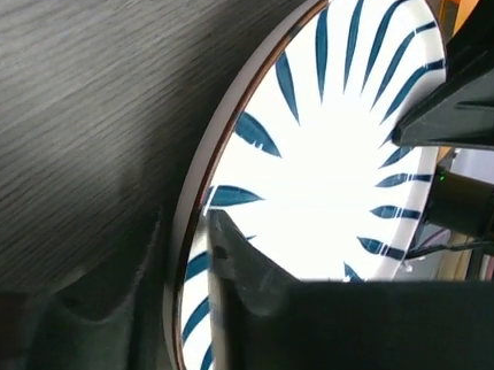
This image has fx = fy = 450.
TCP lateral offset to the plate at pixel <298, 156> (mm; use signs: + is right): 46
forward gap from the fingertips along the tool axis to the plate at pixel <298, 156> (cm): 4
